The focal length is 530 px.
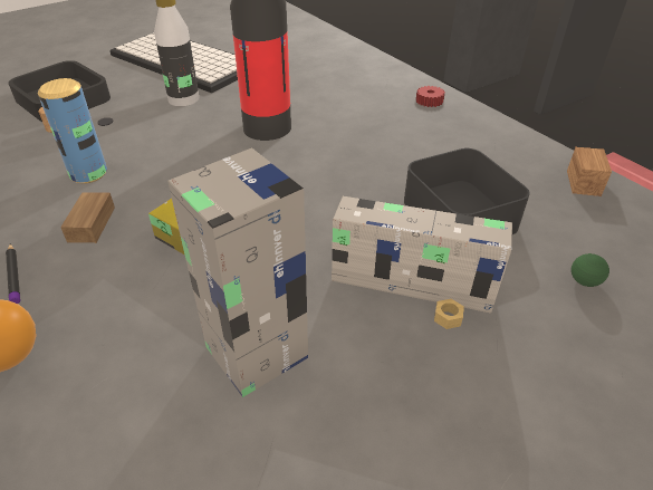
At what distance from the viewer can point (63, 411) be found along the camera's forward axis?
17.80 inches

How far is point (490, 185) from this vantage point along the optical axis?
2.219ft

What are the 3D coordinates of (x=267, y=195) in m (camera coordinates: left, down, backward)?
(0.041, -0.034, -0.363)

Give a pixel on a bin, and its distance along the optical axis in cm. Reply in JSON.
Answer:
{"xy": [466, 186], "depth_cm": 70.5}

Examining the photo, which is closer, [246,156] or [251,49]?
[246,156]

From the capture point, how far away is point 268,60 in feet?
2.369

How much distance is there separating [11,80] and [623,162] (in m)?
1.854

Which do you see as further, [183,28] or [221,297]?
[183,28]

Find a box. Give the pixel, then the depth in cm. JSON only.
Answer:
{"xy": [246, 265], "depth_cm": 37.6}

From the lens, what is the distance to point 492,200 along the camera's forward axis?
68.0cm

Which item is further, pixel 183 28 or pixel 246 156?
pixel 183 28

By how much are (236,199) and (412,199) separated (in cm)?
34.4

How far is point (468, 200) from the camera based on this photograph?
0.683m

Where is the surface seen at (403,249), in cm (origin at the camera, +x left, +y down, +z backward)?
(-7.4, 0.4, -52.2)

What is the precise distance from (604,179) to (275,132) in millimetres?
442

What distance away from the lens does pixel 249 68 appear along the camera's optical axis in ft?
2.393

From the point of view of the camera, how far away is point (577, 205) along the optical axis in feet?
2.232

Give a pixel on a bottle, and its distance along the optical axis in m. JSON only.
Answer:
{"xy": [260, 38], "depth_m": 0.700}

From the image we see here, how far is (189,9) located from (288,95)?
66.4cm

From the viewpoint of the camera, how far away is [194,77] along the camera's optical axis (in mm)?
879
